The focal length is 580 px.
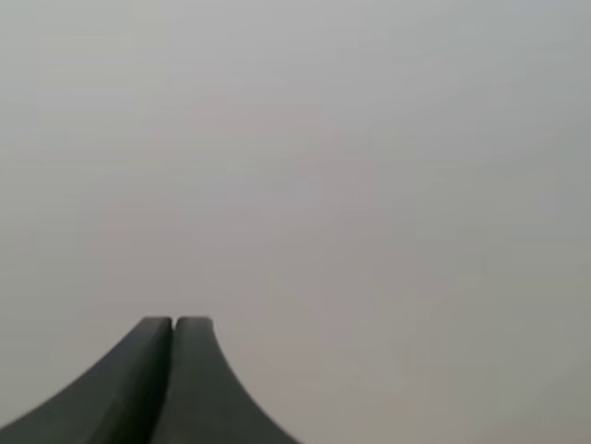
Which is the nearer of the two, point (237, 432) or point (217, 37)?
point (237, 432)

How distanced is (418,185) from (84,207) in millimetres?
229

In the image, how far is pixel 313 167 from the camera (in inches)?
15.11

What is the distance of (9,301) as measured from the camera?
0.41 m

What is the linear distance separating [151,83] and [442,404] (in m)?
0.32

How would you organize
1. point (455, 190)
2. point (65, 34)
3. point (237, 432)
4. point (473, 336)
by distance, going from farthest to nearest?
point (473, 336)
point (455, 190)
point (65, 34)
point (237, 432)

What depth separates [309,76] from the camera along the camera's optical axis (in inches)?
14.26

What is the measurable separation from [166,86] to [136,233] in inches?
4.15

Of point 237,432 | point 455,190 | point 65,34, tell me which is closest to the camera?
point 237,432

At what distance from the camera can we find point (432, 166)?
386mm

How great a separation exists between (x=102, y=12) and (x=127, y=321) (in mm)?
220

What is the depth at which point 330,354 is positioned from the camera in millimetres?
437

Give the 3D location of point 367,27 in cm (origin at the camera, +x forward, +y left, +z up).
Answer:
(35.3, -4.3, 11.9)

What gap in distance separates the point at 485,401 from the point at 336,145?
234 mm

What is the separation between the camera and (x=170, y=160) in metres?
0.38

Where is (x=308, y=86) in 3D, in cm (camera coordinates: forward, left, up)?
(36.5, -0.7, 8.6)

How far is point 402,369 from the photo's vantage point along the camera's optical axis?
44.4 centimetres

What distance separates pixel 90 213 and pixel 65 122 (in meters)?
0.07

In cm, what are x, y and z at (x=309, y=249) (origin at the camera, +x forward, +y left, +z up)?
(40.5, -0.9, -1.9)

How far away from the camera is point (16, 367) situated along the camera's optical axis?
434mm

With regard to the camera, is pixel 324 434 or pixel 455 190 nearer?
pixel 455 190

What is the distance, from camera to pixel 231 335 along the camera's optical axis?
429 millimetres

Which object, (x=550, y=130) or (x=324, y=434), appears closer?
(x=550, y=130)
